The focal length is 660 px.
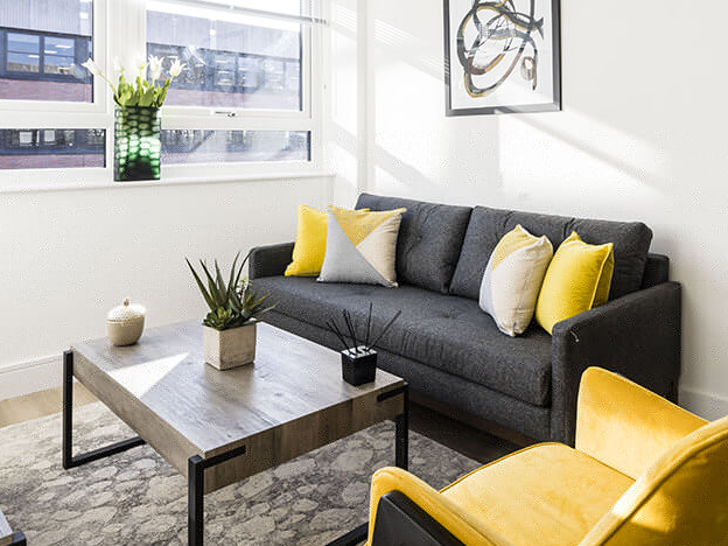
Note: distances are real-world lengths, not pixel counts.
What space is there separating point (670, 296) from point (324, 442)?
1602mm

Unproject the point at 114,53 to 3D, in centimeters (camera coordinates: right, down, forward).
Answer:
(-131, -116, 351)

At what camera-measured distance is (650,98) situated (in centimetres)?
279

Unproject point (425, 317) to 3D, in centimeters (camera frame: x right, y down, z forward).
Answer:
(26, 19, 283)

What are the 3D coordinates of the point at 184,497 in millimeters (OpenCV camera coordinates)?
(-598, 751, 2303)

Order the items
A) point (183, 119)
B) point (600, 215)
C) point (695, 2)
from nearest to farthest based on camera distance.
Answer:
1. point (695, 2)
2. point (600, 215)
3. point (183, 119)

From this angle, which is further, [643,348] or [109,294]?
[109,294]

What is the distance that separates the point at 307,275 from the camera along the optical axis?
3641 mm

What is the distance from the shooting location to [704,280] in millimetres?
2723

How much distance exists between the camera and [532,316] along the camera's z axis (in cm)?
265

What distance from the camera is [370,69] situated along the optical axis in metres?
4.14

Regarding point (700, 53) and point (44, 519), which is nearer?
point (44, 519)

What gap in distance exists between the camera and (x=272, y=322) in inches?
137

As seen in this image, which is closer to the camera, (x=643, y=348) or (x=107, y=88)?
(x=643, y=348)

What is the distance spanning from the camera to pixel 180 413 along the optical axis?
1.89 m

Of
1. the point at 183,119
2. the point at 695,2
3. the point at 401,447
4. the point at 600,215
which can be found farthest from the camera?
the point at 183,119

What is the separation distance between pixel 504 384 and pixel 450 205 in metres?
1.40

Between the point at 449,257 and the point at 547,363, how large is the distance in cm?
114

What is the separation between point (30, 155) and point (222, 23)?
1343 millimetres

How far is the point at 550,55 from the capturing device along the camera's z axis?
3.12 meters

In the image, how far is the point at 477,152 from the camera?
139 inches

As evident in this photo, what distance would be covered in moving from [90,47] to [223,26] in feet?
2.63

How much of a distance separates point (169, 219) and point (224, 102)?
0.82 m
